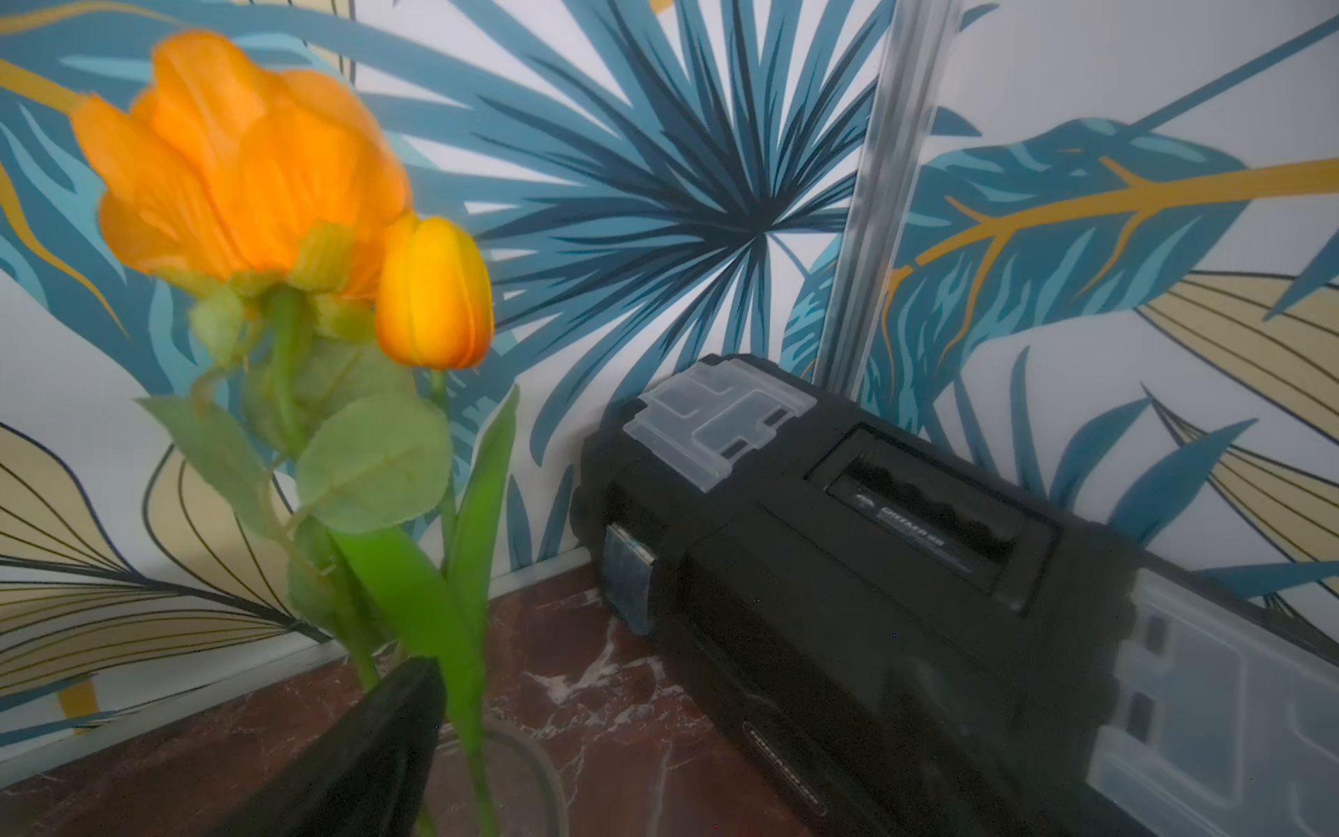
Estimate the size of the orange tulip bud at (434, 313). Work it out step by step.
Real size ≈ 4.3 cm
Opposite edges: (430, 367), (442, 218)
Apparent size = √((442 - 430)² + (367 - 218)²) = 149 px
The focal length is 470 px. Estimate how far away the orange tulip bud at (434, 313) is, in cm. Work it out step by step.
Distance from the camera = focal length · real size / apparent size = 470 · 4.3 / 149 = 13.6 cm
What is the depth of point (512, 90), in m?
0.284
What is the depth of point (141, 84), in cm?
22.2
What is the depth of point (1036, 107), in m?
0.308
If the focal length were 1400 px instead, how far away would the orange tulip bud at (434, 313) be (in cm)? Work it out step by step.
Distance from the camera = focal length · real size / apparent size = 1400 · 4.3 / 149 = 40.4 cm
